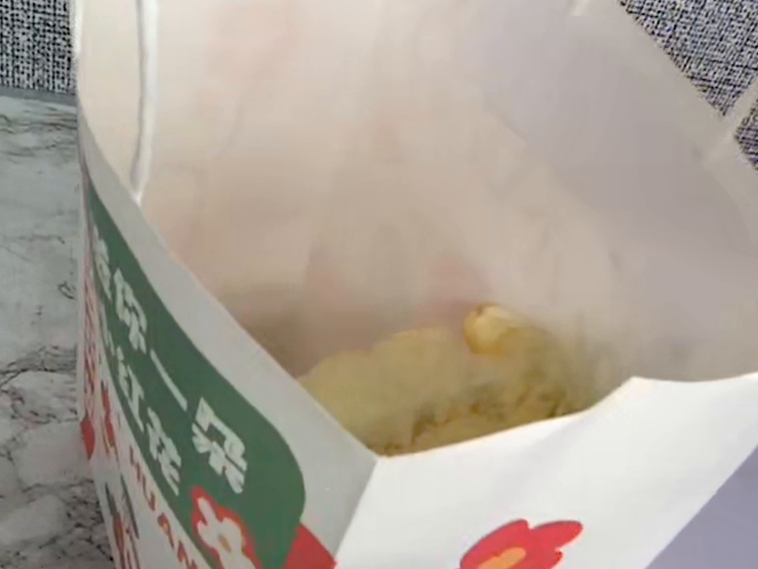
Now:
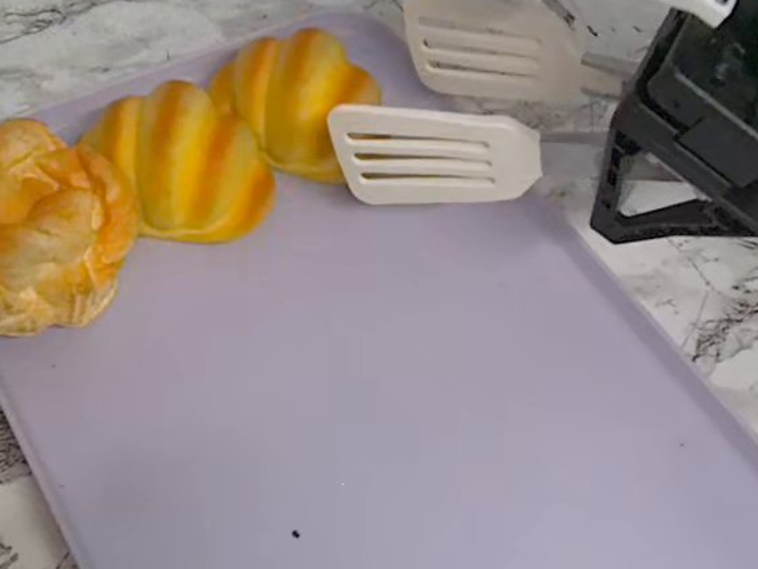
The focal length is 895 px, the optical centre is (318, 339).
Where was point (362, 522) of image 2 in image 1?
out of view
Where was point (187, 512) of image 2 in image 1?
out of view
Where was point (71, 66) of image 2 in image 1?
hidden
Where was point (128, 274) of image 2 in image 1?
hidden
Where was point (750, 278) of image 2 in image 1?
out of view
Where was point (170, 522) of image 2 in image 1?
out of view
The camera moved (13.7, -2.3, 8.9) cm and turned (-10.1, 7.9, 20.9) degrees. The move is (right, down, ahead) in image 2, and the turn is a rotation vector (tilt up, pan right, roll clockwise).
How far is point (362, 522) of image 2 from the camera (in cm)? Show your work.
Same point in image 1: out of view, so can't triangulate
Depth by eye ≈ 34.9 cm
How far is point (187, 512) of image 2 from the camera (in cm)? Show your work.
Same point in image 1: out of view, so can't triangulate
Depth by eye ≈ 34.1 cm
